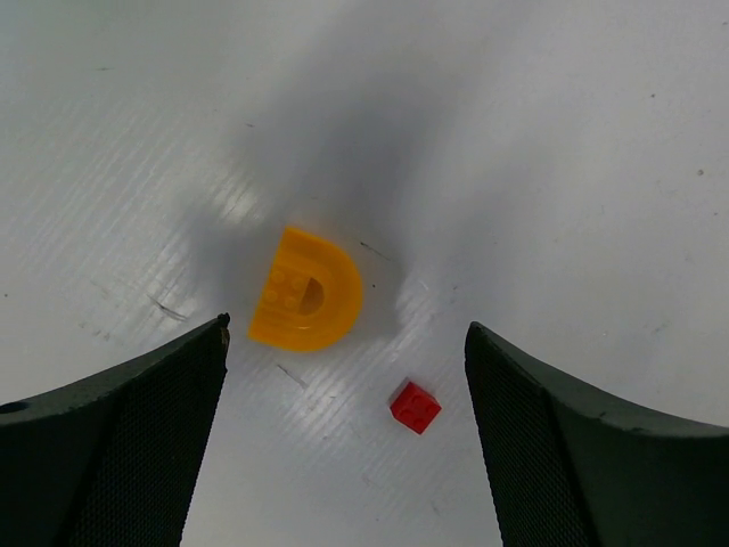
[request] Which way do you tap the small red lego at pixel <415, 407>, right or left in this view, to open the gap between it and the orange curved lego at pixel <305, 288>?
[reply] right
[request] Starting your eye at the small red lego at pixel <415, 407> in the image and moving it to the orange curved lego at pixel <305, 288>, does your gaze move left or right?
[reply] left
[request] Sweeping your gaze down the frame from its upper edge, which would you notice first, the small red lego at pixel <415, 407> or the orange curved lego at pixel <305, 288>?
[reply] the orange curved lego
